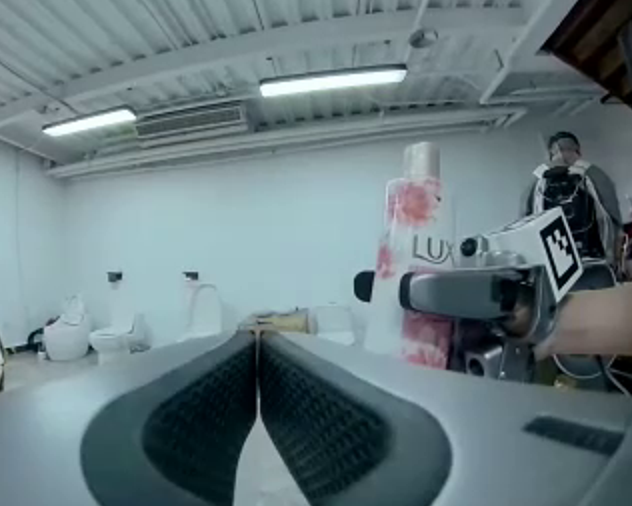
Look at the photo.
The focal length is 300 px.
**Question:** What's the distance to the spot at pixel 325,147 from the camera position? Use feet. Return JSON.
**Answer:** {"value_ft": 11.3}

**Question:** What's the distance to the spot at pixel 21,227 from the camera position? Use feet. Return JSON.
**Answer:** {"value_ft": 8.9}

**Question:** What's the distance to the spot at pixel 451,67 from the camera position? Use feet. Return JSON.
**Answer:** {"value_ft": 8.5}

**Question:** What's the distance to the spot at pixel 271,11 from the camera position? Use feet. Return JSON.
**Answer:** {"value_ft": 5.4}

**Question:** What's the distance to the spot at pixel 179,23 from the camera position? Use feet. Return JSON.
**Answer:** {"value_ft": 5.1}

